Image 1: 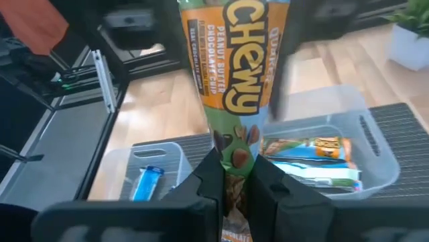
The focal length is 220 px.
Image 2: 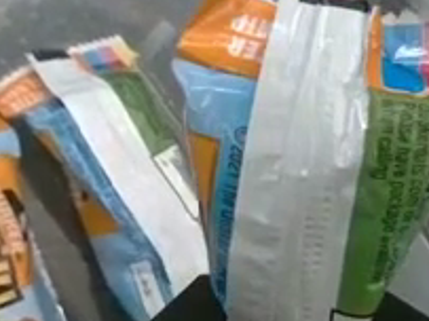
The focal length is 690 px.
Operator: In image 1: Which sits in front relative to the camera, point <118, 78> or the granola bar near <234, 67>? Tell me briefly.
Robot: The granola bar near <234, 67> is the nearer one.
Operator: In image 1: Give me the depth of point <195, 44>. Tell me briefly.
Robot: Maybe 6.5 centimeters.
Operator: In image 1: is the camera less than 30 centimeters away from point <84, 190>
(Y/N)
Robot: N
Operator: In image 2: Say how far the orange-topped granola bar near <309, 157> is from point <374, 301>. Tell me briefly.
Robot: Roughly 2.0 centimeters in a straight line.
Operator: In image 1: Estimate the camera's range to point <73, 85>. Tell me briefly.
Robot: Roughly 64.2 centimeters from the viewpoint.
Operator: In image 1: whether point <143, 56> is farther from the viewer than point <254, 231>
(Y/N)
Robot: Y
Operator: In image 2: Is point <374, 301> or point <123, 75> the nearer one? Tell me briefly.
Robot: It's point <374, 301>.
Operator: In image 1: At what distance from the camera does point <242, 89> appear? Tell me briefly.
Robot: I'd say 6.7 centimeters.
